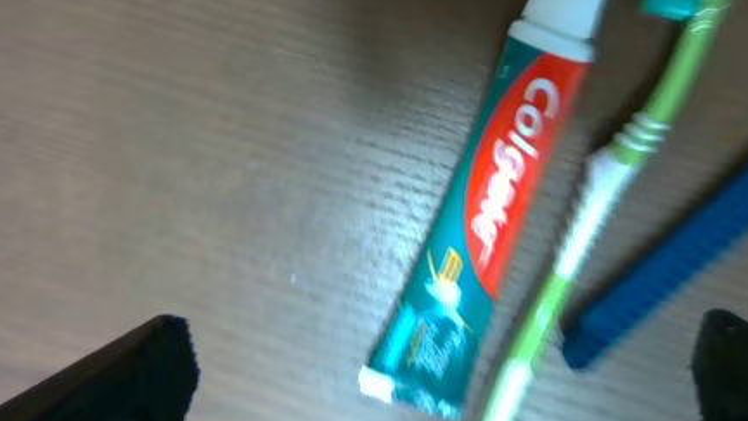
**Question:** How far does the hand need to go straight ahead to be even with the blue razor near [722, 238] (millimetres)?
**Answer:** around 60 mm

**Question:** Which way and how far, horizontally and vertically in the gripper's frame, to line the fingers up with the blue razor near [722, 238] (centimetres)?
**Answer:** 8.4 cm right / 2.1 cm down

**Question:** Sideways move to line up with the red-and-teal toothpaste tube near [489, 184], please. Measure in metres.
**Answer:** 0.016 m right

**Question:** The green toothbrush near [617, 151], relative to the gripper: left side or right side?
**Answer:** right

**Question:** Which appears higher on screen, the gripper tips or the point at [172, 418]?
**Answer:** the gripper tips

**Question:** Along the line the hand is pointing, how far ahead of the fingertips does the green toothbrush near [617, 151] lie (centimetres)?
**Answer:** around 7.1 cm

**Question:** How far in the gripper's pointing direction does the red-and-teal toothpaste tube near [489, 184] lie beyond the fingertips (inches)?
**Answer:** around 2.3 in

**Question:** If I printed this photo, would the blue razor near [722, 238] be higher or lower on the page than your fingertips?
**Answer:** higher

